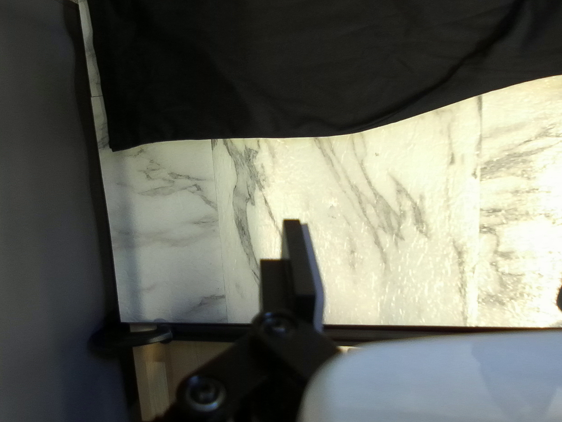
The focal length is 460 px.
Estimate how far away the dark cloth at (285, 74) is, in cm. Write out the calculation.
Physical span ~ 51.2 cm
Edges: (101, 74), (554, 74)
Apparent span = 554 - 101 = 453 px
Depth = focal length * physical span / apparent span = 460 * 51.2 / 453 = 52.0 cm
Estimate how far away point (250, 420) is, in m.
0.100
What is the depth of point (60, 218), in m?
0.570
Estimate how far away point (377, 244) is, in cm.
55.0
